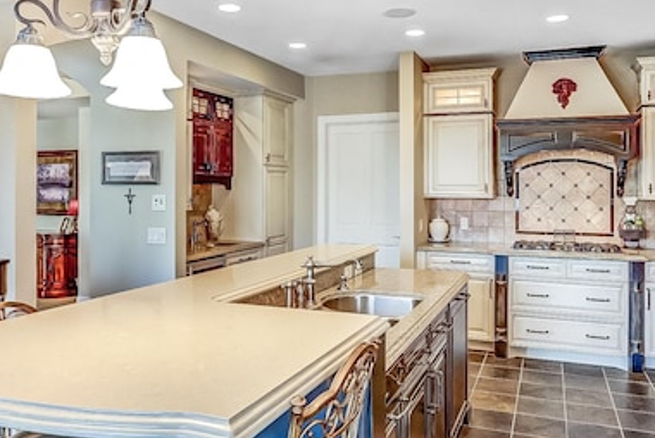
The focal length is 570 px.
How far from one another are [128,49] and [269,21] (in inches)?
95.3

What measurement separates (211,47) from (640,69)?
3.52m

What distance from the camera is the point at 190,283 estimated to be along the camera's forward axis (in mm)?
2465

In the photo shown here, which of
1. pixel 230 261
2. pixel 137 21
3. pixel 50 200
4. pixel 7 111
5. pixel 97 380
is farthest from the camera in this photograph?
pixel 50 200

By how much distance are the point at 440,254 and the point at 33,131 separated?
3.33m

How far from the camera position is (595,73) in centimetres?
481

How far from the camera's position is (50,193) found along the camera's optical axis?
7431 mm

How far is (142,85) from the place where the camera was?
1.88 meters

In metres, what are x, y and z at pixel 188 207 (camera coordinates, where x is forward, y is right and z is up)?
(4.40, -1.07, 0.09)

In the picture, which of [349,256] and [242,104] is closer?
[349,256]

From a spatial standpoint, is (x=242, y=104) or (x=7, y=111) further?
(x=242, y=104)

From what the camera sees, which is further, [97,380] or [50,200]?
[50,200]

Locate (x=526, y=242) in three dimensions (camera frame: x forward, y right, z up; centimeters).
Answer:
(524, 184, -21)

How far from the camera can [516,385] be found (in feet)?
13.7

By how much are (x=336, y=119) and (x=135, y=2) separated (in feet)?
13.8

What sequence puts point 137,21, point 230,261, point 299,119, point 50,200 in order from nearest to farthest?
point 137,21 < point 230,261 < point 299,119 < point 50,200

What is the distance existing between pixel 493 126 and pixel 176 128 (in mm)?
2815

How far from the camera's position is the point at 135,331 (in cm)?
163

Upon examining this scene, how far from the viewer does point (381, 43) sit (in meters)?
4.71

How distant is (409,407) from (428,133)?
368 centimetres

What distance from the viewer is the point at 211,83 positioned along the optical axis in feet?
16.9

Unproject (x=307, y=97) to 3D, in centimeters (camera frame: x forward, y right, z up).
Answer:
(613, -21, 131)

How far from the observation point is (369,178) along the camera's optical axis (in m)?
5.97
